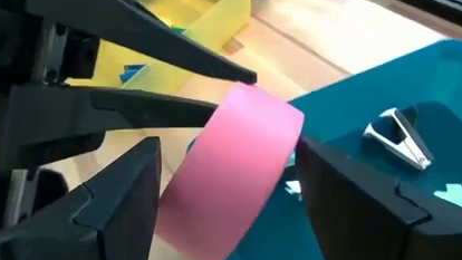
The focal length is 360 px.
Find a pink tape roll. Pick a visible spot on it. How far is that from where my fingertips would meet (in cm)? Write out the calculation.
Where the fingertips would meet: at (237, 156), depth ≈ 10.9 cm
Pink tape roll: at (232, 167), depth ≈ 10.1 cm
Forward = object depth - fingertip depth = 10.1 - 10.9 = -0.8 cm
Right of the fingertips ≈ -0.2 cm
Down from the fingertips ≈ 0.2 cm
Total distance = √(forward² + right² + down²) = √((-0.8)² + (-0.2)² + 0.2²) = 0.8 cm
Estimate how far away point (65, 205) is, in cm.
6.5
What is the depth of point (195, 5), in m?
0.536
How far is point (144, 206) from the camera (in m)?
0.083
